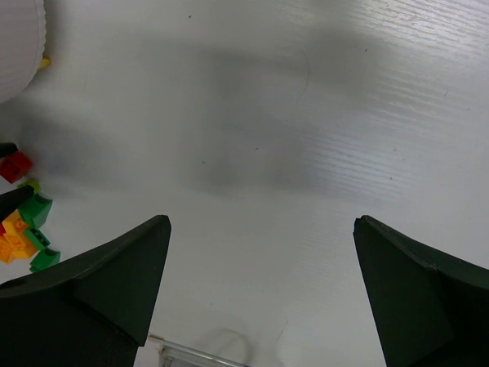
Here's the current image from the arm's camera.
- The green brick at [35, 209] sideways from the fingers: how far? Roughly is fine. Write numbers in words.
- Nineteen centimetres to the left.
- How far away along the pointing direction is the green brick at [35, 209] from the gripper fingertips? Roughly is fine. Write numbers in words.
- Seven centimetres.
